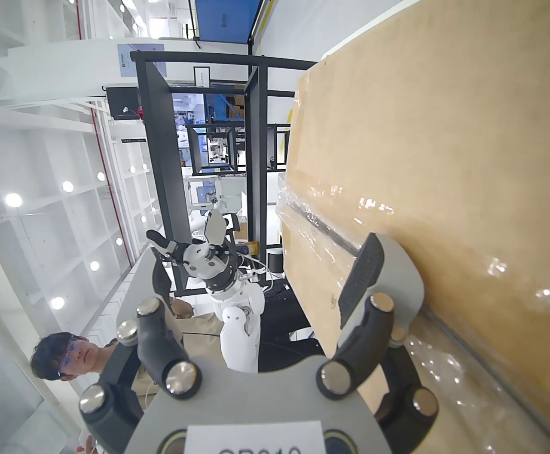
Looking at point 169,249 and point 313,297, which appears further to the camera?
point 169,249

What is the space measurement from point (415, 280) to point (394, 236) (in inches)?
1.04

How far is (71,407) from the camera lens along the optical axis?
2847mm

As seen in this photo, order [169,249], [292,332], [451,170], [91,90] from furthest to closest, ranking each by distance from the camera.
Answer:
[91,90], [292,332], [169,249], [451,170]

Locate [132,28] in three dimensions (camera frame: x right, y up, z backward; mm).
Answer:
(-2521, 3728, -3422)

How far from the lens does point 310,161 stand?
190 millimetres

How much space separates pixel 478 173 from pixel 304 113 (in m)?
0.162

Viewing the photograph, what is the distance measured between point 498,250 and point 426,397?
0.052 meters

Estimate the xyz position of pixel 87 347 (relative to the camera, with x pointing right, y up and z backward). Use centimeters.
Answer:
(-80.8, -51.2, -88.9)

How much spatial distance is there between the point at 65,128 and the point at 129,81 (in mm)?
1674

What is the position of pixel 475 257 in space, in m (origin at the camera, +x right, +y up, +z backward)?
(0.072, -0.009, -0.069)

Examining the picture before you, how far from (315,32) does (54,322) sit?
5.046 m

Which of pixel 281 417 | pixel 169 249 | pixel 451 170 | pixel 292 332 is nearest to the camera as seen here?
pixel 281 417

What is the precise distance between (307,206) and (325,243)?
43mm

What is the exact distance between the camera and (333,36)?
4.538ft

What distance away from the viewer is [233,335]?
1.418 feet

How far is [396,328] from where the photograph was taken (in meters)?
0.076

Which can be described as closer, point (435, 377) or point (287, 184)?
point (435, 377)

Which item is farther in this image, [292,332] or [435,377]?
[292,332]

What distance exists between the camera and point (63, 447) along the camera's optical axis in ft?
8.305

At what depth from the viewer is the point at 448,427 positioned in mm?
80

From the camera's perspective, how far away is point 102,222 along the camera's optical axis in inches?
165.84

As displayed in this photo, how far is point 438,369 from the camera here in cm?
8.5
